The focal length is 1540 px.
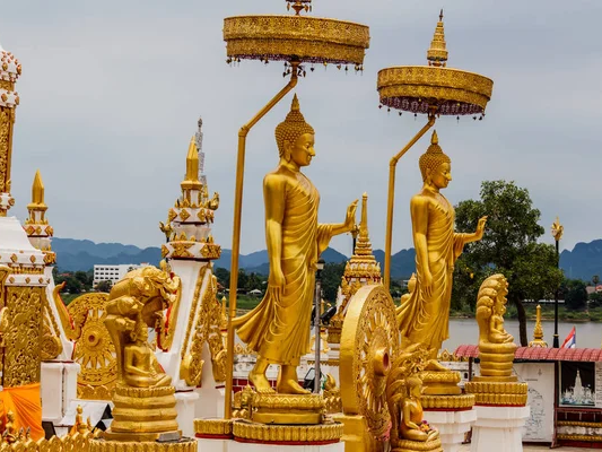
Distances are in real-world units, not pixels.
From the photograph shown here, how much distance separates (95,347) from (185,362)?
114 centimetres

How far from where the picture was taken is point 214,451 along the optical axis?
10.1 m

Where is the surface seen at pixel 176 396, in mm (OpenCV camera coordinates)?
(-1254, 1715, 15512)

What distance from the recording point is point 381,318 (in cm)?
1089

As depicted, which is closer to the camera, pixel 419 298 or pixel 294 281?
pixel 294 281

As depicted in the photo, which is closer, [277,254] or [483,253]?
[277,254]

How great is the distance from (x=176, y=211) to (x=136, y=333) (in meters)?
7.66

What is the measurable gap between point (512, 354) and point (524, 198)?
78.8 feet

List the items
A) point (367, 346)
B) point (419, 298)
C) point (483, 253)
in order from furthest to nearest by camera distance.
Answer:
point (483, 253), point (419, 298), point (367, 346)

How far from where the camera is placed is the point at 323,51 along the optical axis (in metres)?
10.5

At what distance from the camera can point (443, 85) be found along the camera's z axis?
1318cm

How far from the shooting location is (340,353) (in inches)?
402

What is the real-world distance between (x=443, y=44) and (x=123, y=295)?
5.87 metres

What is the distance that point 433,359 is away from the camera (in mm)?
13050

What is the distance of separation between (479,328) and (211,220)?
3.65 m

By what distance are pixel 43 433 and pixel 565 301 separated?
167ft

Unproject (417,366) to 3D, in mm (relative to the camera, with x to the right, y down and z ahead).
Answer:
(834, 1008, 11026)

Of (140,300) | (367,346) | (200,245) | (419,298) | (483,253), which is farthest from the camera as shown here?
(483,253)

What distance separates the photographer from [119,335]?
345 inches

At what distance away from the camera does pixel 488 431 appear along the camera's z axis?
558 inches

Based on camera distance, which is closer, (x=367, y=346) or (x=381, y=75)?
(x=367, y=346)

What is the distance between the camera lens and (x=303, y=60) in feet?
34.8

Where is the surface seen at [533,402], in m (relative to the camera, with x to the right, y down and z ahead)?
(3.49, 2.65, 23.04)
